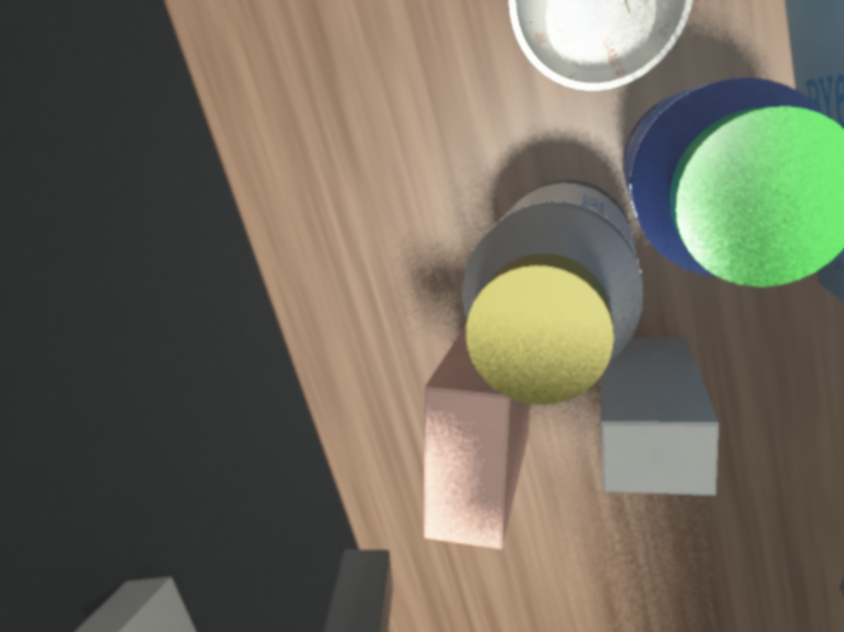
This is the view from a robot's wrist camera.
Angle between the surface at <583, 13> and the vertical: 90 deg
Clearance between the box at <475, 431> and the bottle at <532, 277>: 0.6 centimetres
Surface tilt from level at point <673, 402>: 90 deg
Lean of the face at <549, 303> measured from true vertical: 90 deg
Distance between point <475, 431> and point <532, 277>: 6.2 centimetres
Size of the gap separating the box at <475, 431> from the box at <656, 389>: 2.4 centimetres
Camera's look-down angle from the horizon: 67 deg
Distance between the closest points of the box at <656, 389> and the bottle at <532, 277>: 1.4 centimetres
